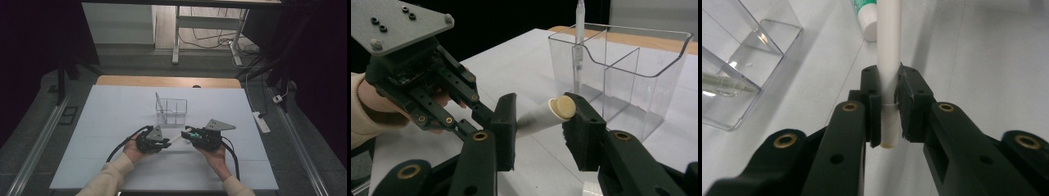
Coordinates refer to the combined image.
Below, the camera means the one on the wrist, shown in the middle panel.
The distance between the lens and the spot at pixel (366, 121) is 19 cm.
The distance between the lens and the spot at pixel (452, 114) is 31 cm.
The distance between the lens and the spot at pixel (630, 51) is 20 cm.
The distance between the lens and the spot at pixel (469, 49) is 103 cm.
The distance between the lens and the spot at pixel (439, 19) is 13 cm.
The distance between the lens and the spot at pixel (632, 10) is 151 cm.
